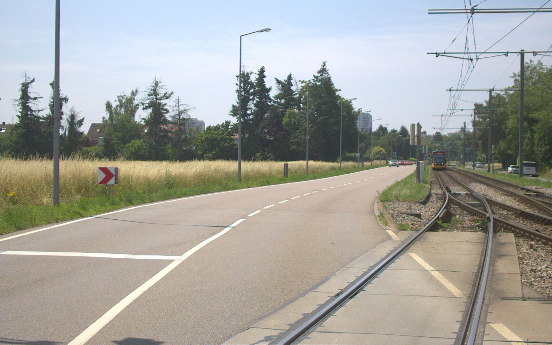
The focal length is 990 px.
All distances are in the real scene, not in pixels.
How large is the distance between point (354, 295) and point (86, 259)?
4.62m

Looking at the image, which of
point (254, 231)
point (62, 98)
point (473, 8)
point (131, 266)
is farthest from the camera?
point (473, 8)

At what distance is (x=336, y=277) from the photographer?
12872 mm

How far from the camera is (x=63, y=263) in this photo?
45.1ft

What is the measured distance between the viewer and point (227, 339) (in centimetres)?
843

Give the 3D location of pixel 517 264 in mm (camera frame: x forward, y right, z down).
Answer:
(14604, 3601, 1413)

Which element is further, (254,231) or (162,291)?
(254,231)

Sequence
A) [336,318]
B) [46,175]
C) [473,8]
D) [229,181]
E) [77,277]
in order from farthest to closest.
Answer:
[229,181] → [473,8] → [46,175] → [77,277] → [336,318]

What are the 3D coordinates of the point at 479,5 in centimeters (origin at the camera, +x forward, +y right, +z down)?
(3811, 794, -629)

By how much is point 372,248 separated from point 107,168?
14476 millimetres

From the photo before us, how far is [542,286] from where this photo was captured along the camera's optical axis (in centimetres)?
1232

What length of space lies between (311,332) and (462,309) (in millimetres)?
2119

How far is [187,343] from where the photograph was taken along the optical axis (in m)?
8.21

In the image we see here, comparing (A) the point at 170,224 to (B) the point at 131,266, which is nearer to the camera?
(B) the point at 131,266

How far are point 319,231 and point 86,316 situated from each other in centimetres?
1126

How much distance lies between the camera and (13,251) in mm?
15248

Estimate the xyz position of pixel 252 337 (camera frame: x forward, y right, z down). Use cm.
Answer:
(869, -19, 147)

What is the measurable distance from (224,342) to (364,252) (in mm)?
8174

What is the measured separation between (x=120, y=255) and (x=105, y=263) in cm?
94

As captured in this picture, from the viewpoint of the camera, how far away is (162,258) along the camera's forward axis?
572 inches

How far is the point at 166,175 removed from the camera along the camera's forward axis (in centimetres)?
3949

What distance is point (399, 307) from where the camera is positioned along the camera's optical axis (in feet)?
34.3

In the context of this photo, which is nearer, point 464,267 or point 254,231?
point 464,267
